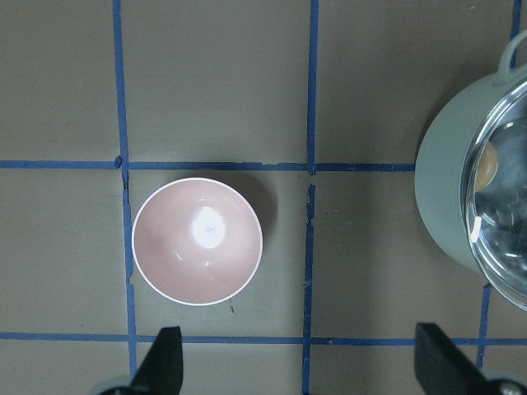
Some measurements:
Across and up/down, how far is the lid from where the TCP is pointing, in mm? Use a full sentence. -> Getting the TCP in line with the lid takes 256 millimetres to the right and 34 millimetres up.
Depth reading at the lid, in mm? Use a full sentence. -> The z-distance from the camera to the lid is 445 millimetres.
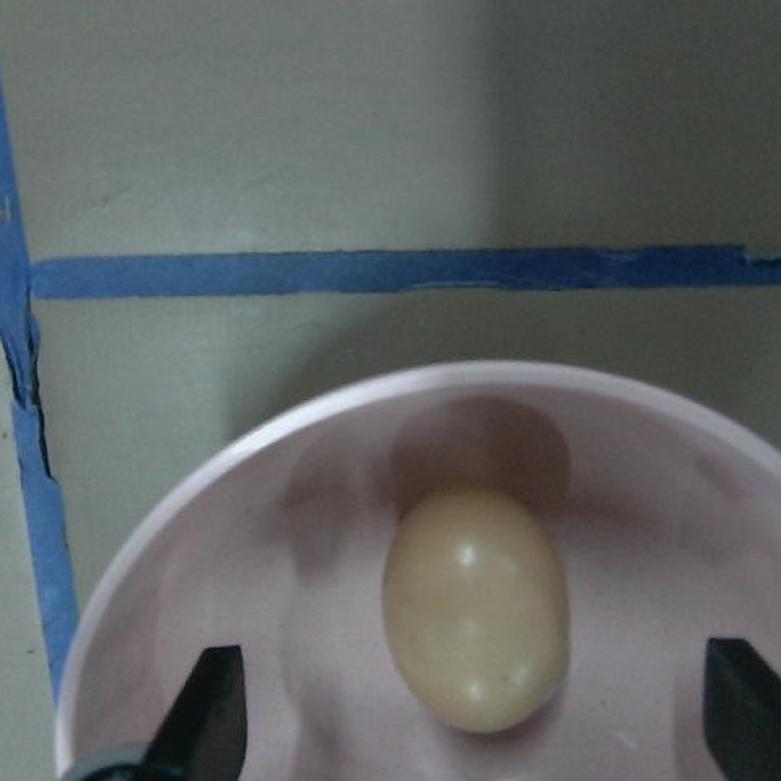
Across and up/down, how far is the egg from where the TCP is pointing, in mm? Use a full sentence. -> Getting the TCP in line with the egg takes 2 millimetres to the right and 14 millimetres up.
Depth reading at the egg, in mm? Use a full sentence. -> The z-distance from the camera to the egg is 163 millimetres.
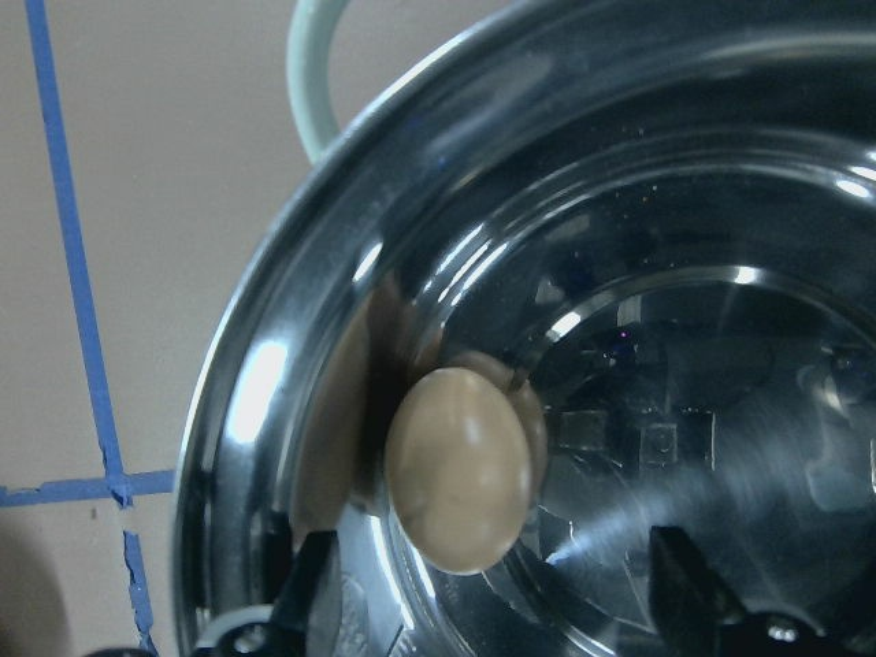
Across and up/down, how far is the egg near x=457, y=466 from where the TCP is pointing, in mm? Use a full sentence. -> Getting the TCP in line with the egg near x=457, y=466 takes 8 millimetres to the left and 17 millimetres up.
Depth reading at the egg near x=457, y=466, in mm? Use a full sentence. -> The z-distance from the camera to the egg near x=457, y=466 is 180 millimetres.
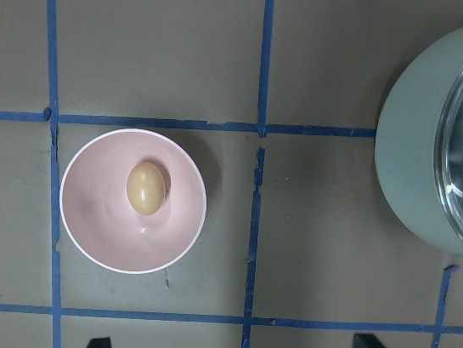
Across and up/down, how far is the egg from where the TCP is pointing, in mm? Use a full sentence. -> Getting the TCP in line with the egg takes 69 millimetres to the left and 48 millimetres up.
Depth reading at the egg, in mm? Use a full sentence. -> The z-distance from the camera to the egg is 427 millimetres.
